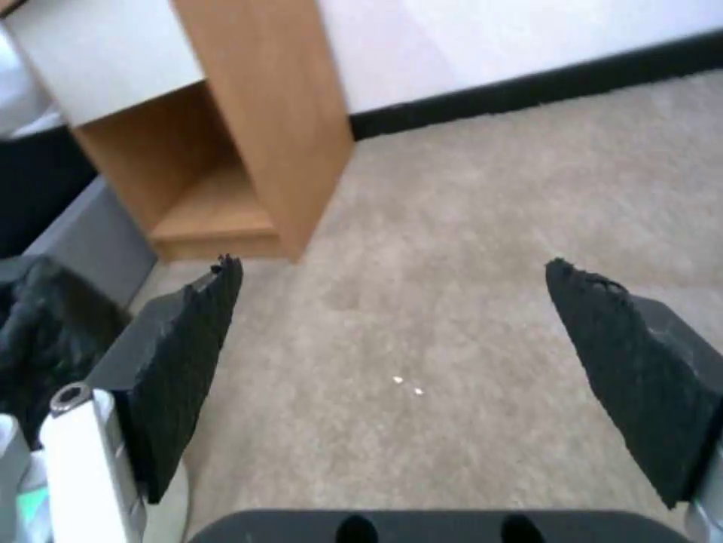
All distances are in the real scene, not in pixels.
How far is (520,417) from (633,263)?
0.210m

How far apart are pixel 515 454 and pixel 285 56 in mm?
602

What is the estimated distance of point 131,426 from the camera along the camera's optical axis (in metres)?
0.074

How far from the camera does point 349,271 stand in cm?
62.3

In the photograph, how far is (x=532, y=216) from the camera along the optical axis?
1.790 ft

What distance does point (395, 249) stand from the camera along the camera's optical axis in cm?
61.4

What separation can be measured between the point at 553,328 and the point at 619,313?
1.240 ft

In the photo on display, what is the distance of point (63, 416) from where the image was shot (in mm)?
66

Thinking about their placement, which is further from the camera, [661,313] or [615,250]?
[615,250]

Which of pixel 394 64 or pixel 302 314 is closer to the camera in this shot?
pixel 302 314

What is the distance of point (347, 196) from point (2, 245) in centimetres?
63.8

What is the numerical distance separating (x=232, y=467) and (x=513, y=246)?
44.8 cm

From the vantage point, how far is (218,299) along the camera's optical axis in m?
0.110

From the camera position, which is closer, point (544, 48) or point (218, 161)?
point (544, 48)

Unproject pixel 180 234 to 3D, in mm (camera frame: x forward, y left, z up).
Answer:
(784, 389, 64)

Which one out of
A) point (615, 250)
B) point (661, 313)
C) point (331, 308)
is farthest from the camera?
point (331, 308)

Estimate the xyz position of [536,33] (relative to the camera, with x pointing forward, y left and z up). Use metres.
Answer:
(0.646, -0.310, 0.321)

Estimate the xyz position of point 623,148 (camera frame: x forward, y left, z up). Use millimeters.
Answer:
(556, -401, 144)

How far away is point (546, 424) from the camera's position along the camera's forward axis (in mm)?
372

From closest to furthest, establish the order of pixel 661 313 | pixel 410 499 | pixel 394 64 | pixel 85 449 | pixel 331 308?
pixel 85 449
pixel 661 313
pixel 410 499
pixel 331 308
pixel 394 64

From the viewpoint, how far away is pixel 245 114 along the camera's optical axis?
1.916 ft

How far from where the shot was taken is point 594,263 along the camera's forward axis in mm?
460

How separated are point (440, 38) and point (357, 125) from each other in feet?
0.799
